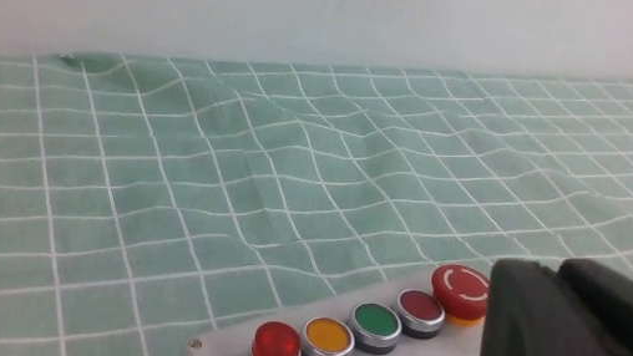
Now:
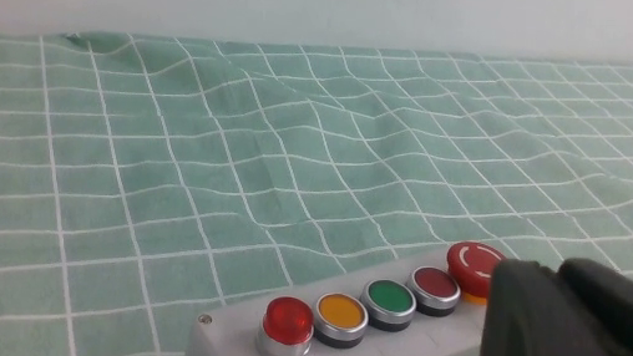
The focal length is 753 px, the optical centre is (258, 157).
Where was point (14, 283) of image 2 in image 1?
[8, 306]
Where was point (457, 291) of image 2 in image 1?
[442, 314]
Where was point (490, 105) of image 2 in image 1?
[477, 122]
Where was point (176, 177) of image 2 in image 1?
[168, 198]
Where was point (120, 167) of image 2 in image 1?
[112, 188]
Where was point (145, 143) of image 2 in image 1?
[137, 164]
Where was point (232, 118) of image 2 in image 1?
[223, 139]
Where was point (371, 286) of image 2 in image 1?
[358, 310]
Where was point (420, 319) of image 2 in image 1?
[406, 341]
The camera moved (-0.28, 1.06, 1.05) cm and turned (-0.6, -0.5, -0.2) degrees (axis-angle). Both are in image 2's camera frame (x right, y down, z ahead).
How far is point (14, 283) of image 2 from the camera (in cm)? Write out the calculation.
Same point in image 1: (8, 306)
Lens distortion: small
With the camera's turn undone = (8, 306) rotated by (0.6, 0.5, 0.2) degrees = (15, 297)
Parallax in y = 297 − 283 = 14 px
Pixels from centre = 297 − 157 = 140 px
Depth = (focal length × move down − pixels from centre × move ahead) ÷ parallax = (753 × 1.06 − 140 × 1.05) ÷ 14 = (798.18 − 147) ÷ 14 = 651.18 ÷ 14 = 46.5 cm
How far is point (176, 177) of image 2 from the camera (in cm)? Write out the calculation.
Same point in image 1: (168, 198)
Lens distortion: small
With the camera's turn undone = (168, 198) rotated by (0.6, 0.5, 0.2) degrees = (175, 190)
Parallax in y = 190 − 177 = 13 px
Pixels from centre = 190 − 157 = 33 px
Depth = (focal length × move down − pixels from centre × move ahead) ÷ parallax = (753 × 1.06 − 33 × 1.05) ÷ 13 = (798.18 − 34.65) ÷ 13 = 763.53 ÷ 13 = 58.7 cm
